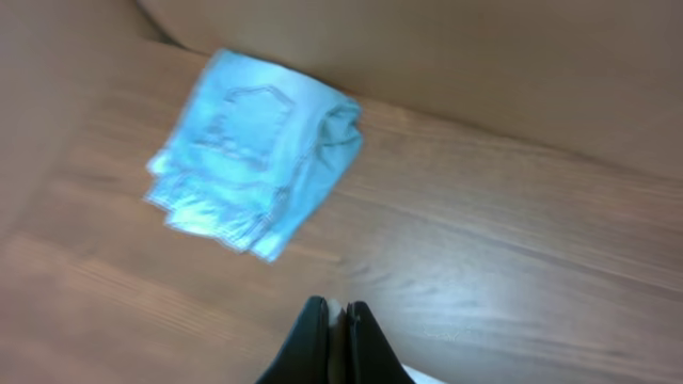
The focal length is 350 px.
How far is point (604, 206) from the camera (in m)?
0.493
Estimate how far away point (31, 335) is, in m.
0.455
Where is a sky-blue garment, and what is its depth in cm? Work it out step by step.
Location: (254, 158)
Edge pixels: (205, 236), (303, 75)
Size in pixels = √((303 - 205)² + (236 - 75)²) = 188 px
True size ≈ 27.3 cm
Depth = focal length · true size / size in pixels = 350 · 27.3 / 188 = 50.8 cm
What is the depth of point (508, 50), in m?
0.368
